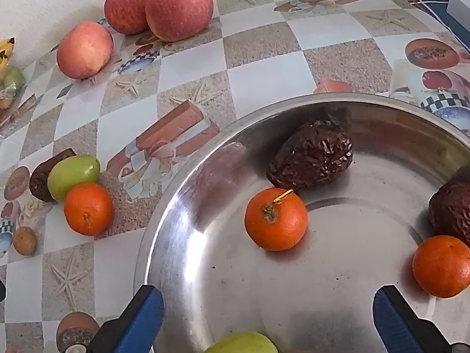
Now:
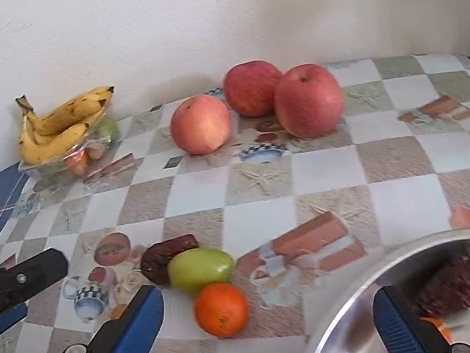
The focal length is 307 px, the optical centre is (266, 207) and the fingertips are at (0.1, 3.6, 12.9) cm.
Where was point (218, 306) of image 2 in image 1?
[81, 204]
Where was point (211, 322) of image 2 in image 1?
[77, 220]
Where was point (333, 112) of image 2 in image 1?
[198, 11]
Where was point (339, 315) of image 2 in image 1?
[177, 194]
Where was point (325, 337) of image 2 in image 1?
[164, 219]
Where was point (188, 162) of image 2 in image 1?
[77, 87]
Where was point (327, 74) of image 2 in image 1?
out of view
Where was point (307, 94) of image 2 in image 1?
out of view
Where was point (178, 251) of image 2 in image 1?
[55, 164]
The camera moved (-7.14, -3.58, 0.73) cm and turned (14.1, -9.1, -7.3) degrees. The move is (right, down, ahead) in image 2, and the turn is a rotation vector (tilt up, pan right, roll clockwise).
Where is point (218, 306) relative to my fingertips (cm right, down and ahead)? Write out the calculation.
In image 1: (81, 204)
Lens distortion: too large to triangulate
Estimated depth ≈ 20.0 cm
Right of the camera ≈ -3.2 cm
Down from the camera ≈ 6.8 cm
From the fingertips = (right, down, depth) - fingertips = (-3.2, 6.8, 20.0) - (0.1, 3.6, 12.9) = (-3.3, 3.2, 7.1) cm
Between the fingers? no
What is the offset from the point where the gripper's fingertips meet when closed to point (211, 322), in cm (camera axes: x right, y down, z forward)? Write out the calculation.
In image 1: (77, 220)
Lens distortion: too large to triangulate
Estimated depth ≈ 19.8 cm
Right of the camera ≈ -3.8 cm
Down from the camera ≈ 7.9 cm
From the fingertips = (right, down, depth) - fingertips = (-3.8, 7.9, 19.8) - (0.1, 3.6, 12.9) = (-3.9, 4.3, 6.9) cm
Between the fingers? no
